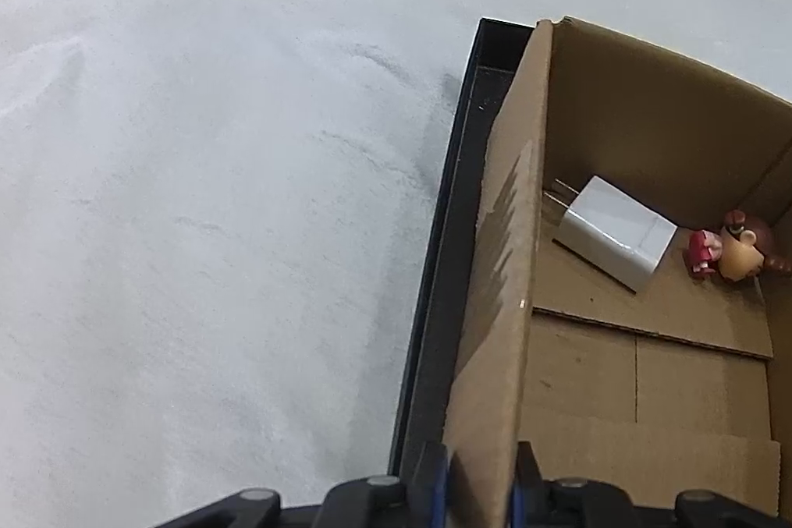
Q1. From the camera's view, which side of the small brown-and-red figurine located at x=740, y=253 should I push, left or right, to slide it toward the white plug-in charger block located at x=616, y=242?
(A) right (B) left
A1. A

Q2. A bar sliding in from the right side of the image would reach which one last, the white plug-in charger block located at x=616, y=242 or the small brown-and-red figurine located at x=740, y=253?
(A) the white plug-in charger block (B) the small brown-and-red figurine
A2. A

